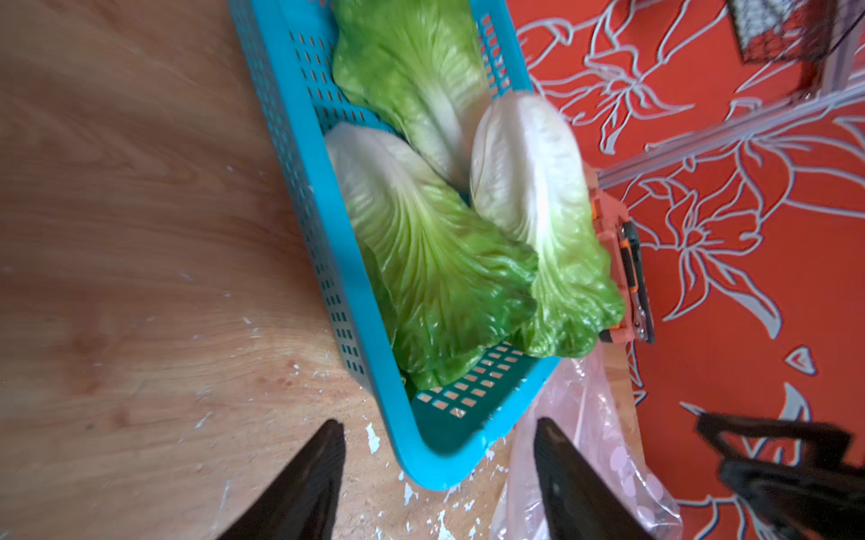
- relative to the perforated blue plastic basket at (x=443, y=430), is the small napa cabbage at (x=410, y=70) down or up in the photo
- Up.
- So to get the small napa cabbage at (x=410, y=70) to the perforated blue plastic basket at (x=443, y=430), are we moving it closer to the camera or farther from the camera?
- Closer.
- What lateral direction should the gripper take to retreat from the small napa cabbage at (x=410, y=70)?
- Right.
